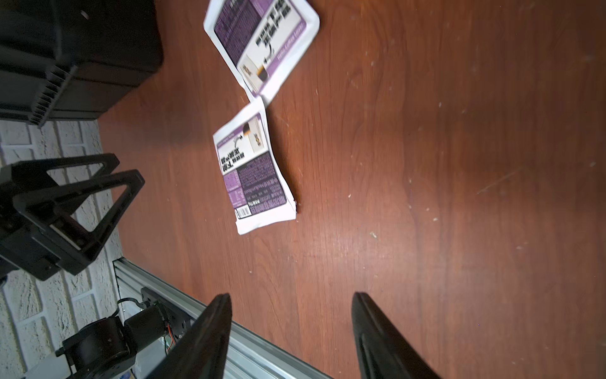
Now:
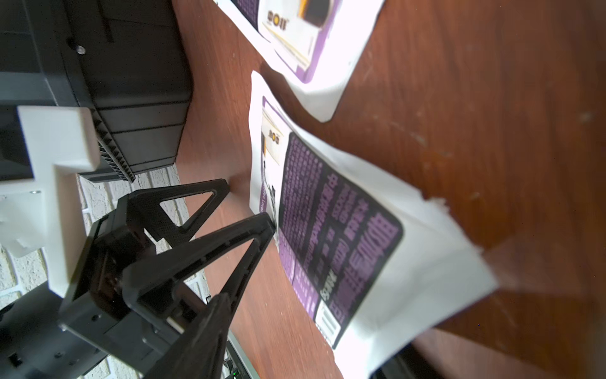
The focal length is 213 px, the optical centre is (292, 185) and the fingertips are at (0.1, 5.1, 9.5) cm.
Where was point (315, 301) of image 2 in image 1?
[243, 203]
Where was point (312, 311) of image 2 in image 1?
[237, 205]
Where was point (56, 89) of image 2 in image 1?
[66, 40]
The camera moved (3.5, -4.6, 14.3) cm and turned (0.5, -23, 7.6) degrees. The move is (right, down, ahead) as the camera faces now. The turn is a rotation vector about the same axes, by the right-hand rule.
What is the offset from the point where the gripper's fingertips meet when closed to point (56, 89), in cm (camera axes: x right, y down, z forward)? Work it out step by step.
Match in image 1: (66, 40)
Lens distortion: small
With the camera's turn undone = (66, 40) rotated by (-0.5, 23, -7.6) degrees = (188, 98)
Parallax in x = 188 − 56 = 132 px
Pixels from centre = 188 − 292 = -104 px
Depth = (focal length × move right − pixels from centre × move ahead) / parallax = (213 × 3.5 − (-104) × 14.3) / 132 = (745.5 − (-1487.2)) / 132 = 2232.7 / 132 = 16.9 cm
Right of the camera ≈ -18.9 cm
Down from the camera ≈ -7.2 cm
Offset = (right, down, depth) − fingertips = (-18.9, -7.2, 16.9) − (0.1, 5.1, 9.5) = (-19.0, -12.3, 7.4) cm
Would closing now pinch that exact spot? no
